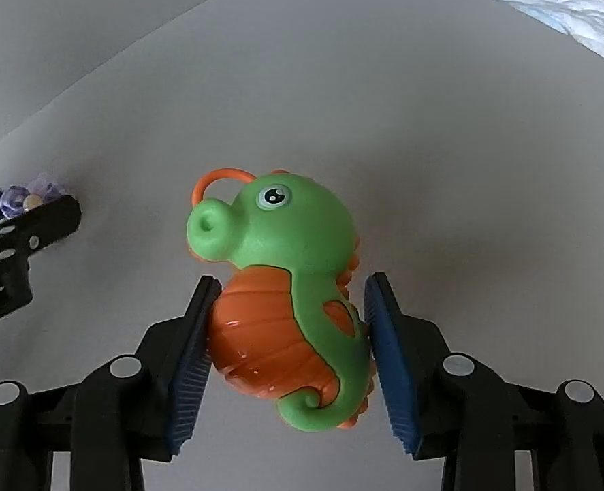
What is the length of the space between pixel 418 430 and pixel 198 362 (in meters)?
0.054

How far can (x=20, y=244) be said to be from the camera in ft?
0.460

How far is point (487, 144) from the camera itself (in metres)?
0.174

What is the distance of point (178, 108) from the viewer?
0.217 metres

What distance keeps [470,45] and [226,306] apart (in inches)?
7.80

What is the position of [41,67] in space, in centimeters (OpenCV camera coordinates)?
(-17.8, -11.5, 22.4)

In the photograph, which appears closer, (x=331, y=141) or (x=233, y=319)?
(x=233, y=319)

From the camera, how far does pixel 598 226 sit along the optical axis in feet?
0.478

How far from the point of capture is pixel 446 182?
6.65 inches

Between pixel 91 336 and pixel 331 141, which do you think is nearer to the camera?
pixel 91 336

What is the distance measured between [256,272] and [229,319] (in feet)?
0.047

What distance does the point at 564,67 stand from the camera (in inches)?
7.32

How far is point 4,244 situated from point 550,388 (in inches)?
8.19

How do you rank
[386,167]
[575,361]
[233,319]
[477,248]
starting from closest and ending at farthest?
[233,319] < [575,361] < [477,248] < [386,167]

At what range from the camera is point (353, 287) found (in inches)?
6.14

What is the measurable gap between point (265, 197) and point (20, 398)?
0.262 feet

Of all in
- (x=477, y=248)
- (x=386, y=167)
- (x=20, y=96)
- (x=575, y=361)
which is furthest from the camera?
(x=20, y=96)

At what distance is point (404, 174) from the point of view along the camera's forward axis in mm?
174

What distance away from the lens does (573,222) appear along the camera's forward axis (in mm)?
149

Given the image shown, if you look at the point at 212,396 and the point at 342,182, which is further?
the point at 342,182

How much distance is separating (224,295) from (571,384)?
0.086m

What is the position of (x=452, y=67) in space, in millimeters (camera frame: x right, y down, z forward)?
(81, -92, 198)

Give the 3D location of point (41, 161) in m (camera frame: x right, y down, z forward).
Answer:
(-0.162, -0.047, 0.219)
